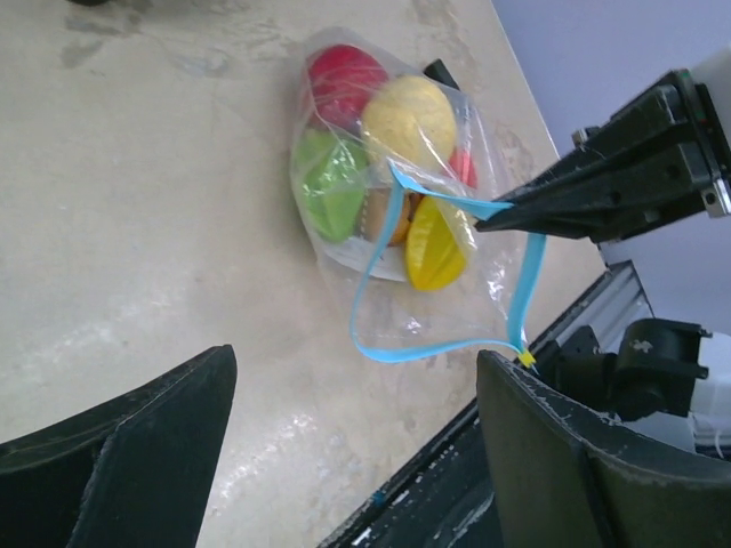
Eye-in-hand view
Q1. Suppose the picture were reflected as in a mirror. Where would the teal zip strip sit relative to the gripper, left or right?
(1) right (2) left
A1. (2) left

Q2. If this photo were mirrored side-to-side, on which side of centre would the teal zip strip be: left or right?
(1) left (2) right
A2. (1) left

